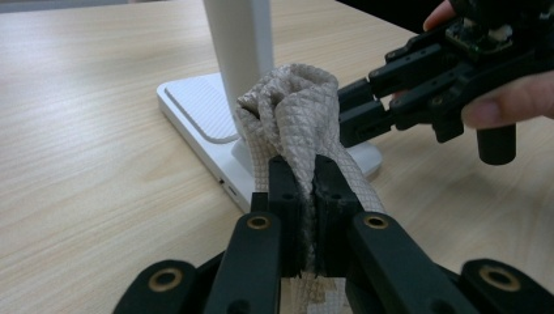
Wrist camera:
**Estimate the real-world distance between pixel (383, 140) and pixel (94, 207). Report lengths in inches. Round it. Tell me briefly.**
Pixel (383, 140) and pixel (94, 207) sit about 9in from each other.

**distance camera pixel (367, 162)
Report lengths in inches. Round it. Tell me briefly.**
Pixel (367, 162) has a depth from the camera of 9in.

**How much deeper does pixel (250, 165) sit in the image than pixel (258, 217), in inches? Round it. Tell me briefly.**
Depth-wise, pixel (250, 165) exceeds pixel (258, 217) by 4in.

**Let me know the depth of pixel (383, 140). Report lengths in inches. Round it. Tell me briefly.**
The distance between the lens and pixel (383, 140) is 10in.

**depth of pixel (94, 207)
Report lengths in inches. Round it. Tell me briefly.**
Pixel (94, 207) lies at roughly 7in from the camera.

